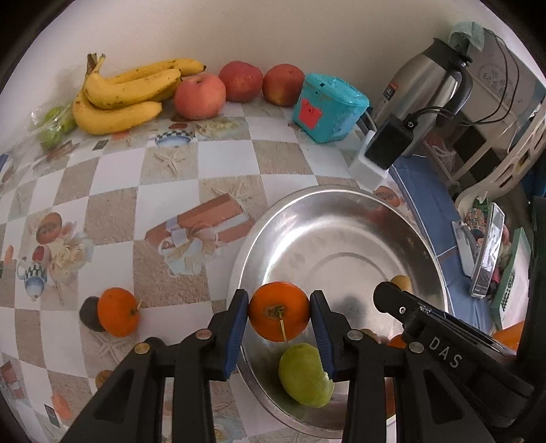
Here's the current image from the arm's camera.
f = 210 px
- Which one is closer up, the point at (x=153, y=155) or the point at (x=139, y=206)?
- the point at (x=139, y=206)
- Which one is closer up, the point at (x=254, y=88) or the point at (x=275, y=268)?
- the point at (x=275, y=268)
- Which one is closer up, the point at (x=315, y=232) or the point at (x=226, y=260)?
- the point at (x=226, y=260)
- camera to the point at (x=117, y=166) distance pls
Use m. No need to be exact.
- ~0.18 metres
